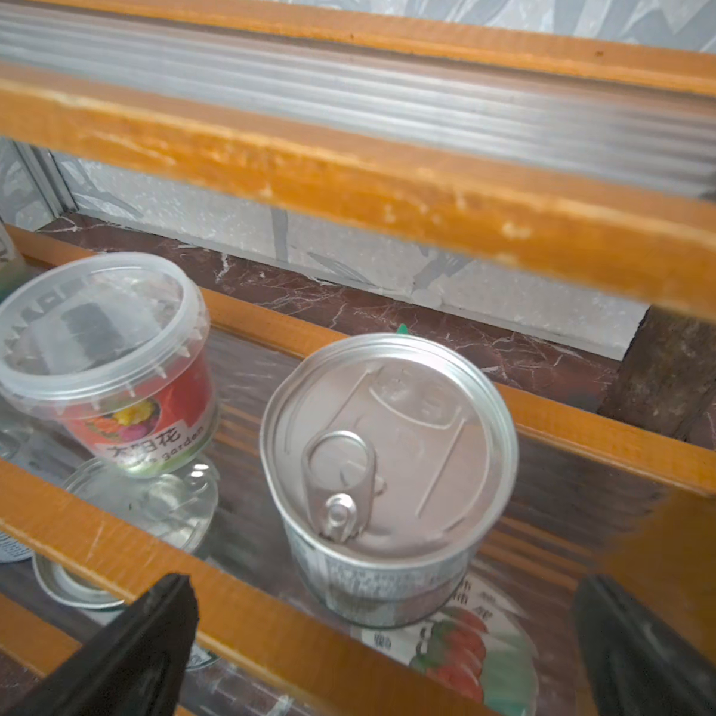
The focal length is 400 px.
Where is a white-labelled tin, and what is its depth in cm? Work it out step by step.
Pixel: (390, 448)
Edge pixels: (281, 514), (515, 433)
Apparent size = √((515 - 281)² + (514 - 433)²) = 248 px
Real size ≈ 7.0 cm
Depth = focal length × real size / apparent size = 400 × 7.0 / 248 = 11.3 cm
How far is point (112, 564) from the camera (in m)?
0.146
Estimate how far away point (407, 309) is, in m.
0.495
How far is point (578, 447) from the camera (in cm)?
18.6
